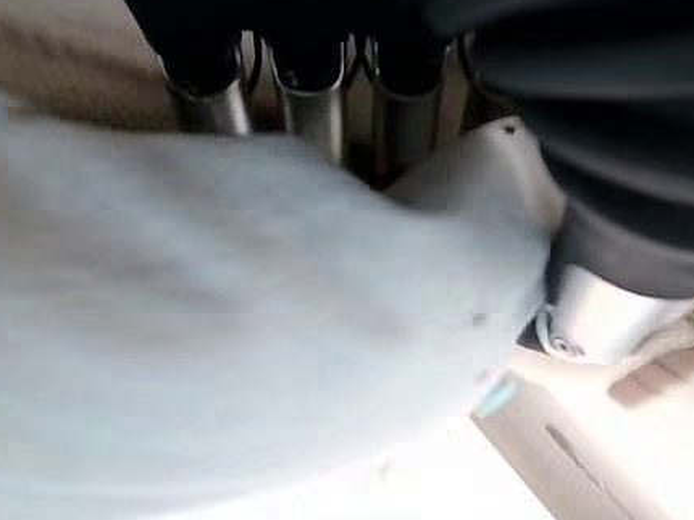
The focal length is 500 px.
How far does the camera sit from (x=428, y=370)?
0.365 ft

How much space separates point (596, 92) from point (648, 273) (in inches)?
1.49

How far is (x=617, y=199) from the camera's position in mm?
78

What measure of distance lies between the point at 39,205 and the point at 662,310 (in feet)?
0.357

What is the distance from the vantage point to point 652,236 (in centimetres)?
7.9

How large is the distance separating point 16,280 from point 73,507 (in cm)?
4.3

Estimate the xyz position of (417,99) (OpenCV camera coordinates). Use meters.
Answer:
(0.012, -0.027, 0.092)

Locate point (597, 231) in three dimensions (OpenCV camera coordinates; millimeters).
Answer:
(41, -4, 86)

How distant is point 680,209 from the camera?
74 mm

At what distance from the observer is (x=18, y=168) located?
3.47 inches

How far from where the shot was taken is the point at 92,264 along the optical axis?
86mm

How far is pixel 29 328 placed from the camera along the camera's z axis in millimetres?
81

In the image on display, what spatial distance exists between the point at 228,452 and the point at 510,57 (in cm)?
8.1

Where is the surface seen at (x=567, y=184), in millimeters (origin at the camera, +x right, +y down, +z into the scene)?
(34, -11, 82)

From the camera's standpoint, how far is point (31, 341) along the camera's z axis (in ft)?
0.265

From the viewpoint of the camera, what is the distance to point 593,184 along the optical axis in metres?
0.079
